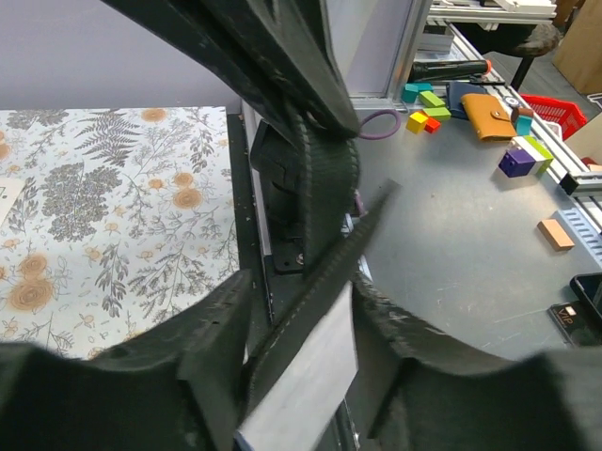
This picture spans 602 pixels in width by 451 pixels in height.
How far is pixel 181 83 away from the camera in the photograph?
720 millimetres

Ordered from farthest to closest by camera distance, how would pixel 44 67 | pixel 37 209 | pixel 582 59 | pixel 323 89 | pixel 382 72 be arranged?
pixel 582 59 → pixel 382 72 → pixel 44 67 → pixel 37 209 → pixel 323 89

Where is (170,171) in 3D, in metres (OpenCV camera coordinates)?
(-0.195, -0.081, 0.608)

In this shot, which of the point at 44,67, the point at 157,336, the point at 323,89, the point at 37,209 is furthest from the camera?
the point at 44,67

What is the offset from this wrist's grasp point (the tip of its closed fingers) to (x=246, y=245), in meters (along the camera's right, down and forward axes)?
(-0.070, 0.006, 0.382)

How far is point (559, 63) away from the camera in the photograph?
292.5cm

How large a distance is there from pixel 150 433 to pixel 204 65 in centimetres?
9.2

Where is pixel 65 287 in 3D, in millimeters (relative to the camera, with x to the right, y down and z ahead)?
(-272, 71, 465)

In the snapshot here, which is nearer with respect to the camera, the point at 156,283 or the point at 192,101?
the point at 156,283

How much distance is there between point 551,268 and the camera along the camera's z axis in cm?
54.7

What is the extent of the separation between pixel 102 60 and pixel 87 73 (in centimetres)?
3.6

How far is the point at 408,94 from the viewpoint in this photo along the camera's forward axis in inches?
30.96

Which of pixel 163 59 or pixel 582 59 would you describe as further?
pixel 582 59

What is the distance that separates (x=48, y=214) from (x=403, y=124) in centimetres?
58.9

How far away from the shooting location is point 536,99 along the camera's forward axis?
2.100m

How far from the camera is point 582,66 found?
2.722 meters

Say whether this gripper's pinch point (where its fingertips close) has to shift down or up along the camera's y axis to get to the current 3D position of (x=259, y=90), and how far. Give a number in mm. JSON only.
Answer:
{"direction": "up", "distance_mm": 58}

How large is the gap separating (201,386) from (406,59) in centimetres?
78.8

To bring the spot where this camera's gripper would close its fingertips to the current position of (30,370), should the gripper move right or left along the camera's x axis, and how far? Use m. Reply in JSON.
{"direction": "left", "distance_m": 0.022}

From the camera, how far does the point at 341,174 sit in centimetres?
12.2

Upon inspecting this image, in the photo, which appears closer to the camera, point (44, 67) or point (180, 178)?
point (180, 178)

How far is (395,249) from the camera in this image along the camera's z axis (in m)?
0.543

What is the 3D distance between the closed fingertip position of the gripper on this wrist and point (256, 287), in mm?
347

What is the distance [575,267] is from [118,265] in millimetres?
605

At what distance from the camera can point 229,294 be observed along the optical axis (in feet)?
0.377

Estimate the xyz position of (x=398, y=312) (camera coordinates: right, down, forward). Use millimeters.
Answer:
(25, 22, 102)

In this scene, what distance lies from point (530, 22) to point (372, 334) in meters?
1.409
